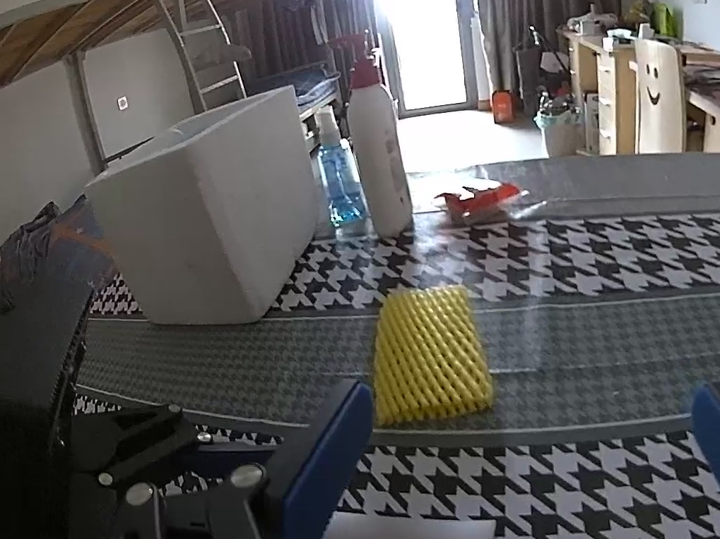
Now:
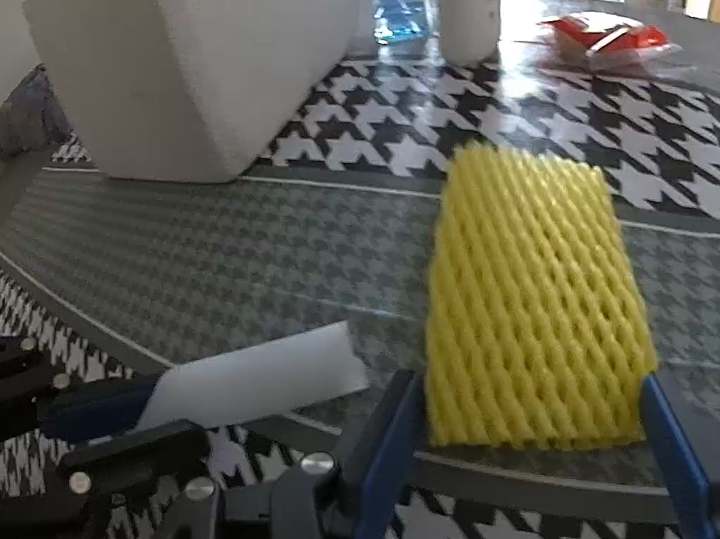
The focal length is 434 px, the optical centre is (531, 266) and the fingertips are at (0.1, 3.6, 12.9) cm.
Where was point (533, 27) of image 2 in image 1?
[432, 200]
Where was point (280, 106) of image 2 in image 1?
[280, 274]
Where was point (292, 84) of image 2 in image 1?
[285, 259]
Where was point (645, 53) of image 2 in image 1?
[504, 203]
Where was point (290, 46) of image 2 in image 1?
[282, 233]
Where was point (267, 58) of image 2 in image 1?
[267, 244]
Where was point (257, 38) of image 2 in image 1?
[260, 232]
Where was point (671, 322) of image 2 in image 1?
[506, 353]
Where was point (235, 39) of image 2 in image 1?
[248, 233]
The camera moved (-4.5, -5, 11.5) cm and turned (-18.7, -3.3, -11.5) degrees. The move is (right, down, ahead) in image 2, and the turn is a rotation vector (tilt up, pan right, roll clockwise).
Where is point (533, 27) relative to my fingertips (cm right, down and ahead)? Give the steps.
Same point in image 1: (432, 200)
Lens distortion: large, but it mostly cancels out here
With the camera's turn undone = (432, 200) rotated by (18.7, 3.3, 11.5) degrees = (480, 25)
Parallax in x = 480 - 533 = -53 px
Pixels from centre = 480 - 531 = -51 px
Depth = (focal length * move right - pixels from centre * move ahead) / parallax = (434 * (-4.5) - (-51) * 11.5) / (-53) = (-1953 - (-586.5)) / (-53) = -1366.5 / (-53) = 25.8 cm
Right of the camera: about 0.1 cm
Down from the camera: about -16.1 cm
Offset = (right, down, depth) - fingertips = (0.1, -16.1, 25.8) - (0.1, 3.6, 12.9) = (0.0, -19.7, 12.9) cm
Between the fingers? no
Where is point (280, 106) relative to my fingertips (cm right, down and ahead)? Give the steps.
Same point in image 1: (280, 274)
Lens distortion: too large to triangulate
Depth by eye: about 18.7 cm
Right of the camera: about -13.1 cm
Down from the camera: about -8.4 cm
Offset = (right, down, depth) - fingertips = (-13.1, -8.4, 18.7) - (0.1, 3.6, 12.9) = (-13.2, -12.0, 5.8) cm
Between the fingers? no
